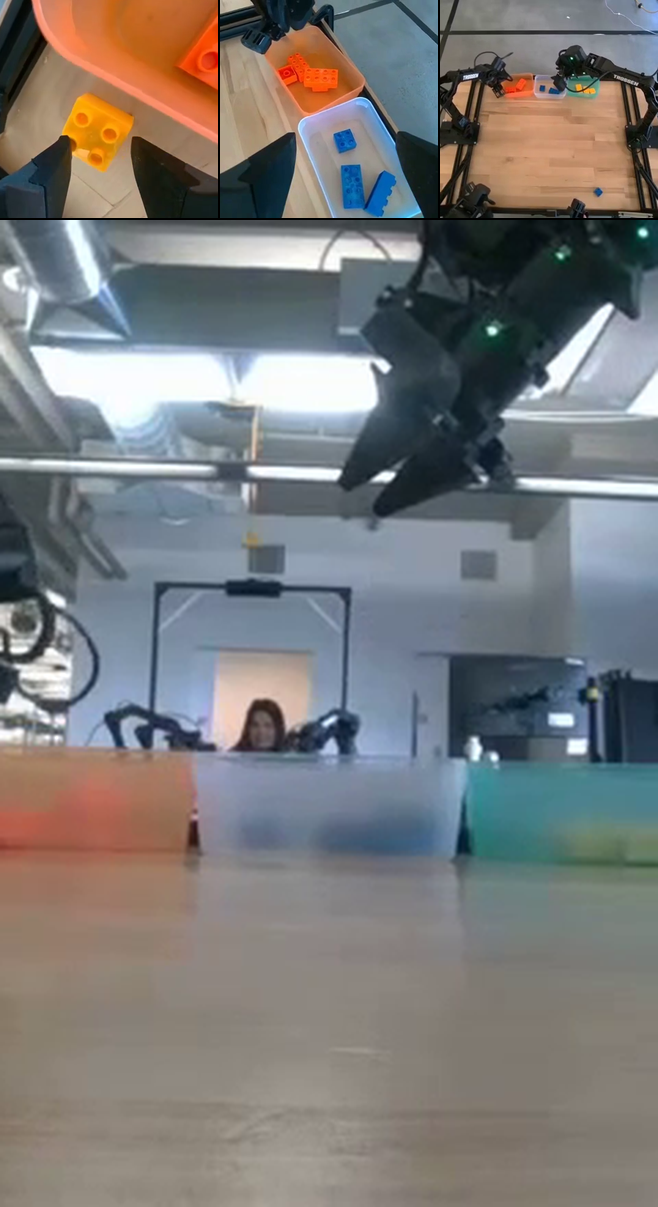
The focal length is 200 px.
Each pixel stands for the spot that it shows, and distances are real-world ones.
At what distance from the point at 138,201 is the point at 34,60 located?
0.109m

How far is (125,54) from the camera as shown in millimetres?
106

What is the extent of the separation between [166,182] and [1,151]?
0.119m

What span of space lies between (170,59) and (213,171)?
6.7cm

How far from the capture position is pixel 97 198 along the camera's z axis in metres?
0.136

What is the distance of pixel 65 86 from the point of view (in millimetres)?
119

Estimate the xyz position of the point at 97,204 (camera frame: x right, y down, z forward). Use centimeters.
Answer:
(-0.8, 6.5, 13.7)

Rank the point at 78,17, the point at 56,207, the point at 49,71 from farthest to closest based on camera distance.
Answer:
the point at 49,71, the point at 78,17, the point at 56,207

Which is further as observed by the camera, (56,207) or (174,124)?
(174,124)

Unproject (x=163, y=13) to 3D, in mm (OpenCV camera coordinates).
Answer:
(25, -45, 100)

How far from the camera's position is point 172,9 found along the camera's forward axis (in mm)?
98

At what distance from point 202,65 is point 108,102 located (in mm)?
50

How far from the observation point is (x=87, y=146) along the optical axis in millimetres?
105

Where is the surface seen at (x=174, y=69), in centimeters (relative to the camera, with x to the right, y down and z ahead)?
(3.2, -2.0, 10.4)

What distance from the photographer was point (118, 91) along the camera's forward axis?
11.4 centimetres

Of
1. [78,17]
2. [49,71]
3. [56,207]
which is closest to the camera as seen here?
[56,207]

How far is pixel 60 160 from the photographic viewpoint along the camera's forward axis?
7.4 centimetres

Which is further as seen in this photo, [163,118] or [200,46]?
[163,118]

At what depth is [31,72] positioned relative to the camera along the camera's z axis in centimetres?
12.1

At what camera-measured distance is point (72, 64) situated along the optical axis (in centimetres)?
11.5

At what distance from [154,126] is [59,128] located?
2.28 inches

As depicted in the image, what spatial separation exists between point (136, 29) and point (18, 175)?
85 millimetres

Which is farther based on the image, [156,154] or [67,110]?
[67,110]
